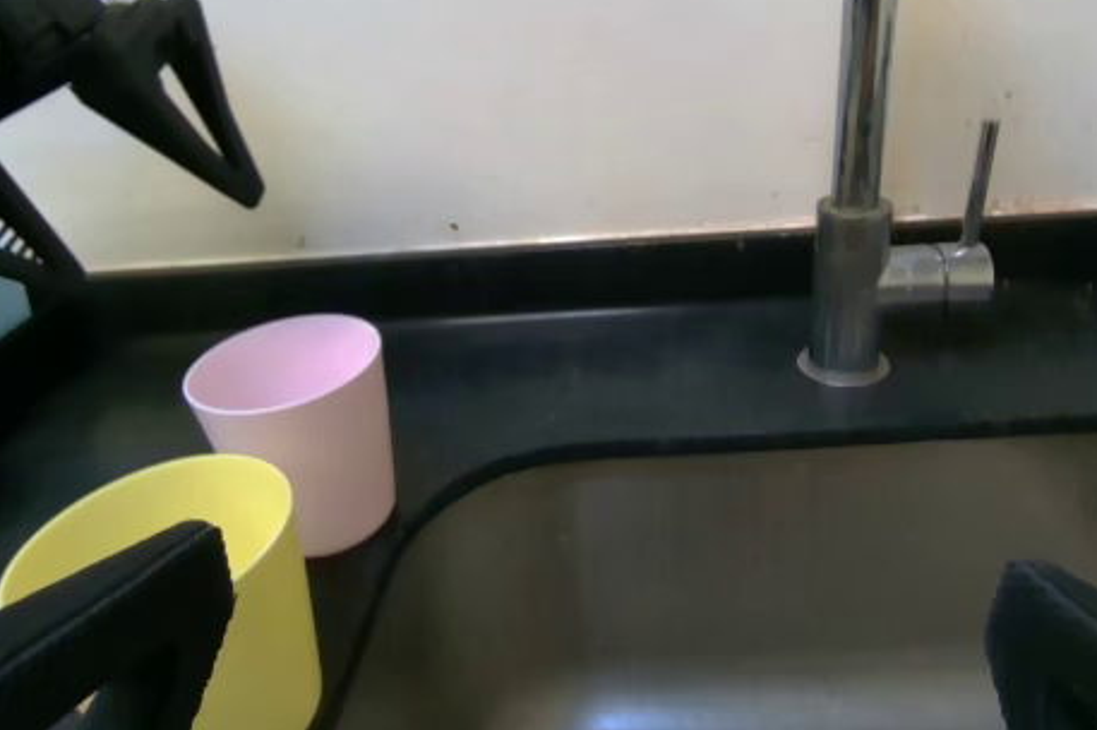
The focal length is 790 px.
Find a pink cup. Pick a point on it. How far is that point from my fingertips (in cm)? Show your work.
Where the fingertips would meet: at (610, 549), depth ≈ 9.9 cm
Pink cup: at (289, 423), depth ≈ 28.7 cm
Ahead = object depth − fingertip depth = 28.7 − 9.9 = 18.8 cm
Right of the fingertips ≈ -11.7 cm
Down from the fingertips ≈ 1.2 cm
Total distance = √(ahead² + right² + down²) = √(18.8² + (-11.7)² + 1.2²) = 22.2 cm
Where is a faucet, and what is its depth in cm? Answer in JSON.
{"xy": [877, 277], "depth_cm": 39.3}
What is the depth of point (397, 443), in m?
0.405
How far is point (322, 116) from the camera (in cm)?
47.3
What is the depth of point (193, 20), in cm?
28.4
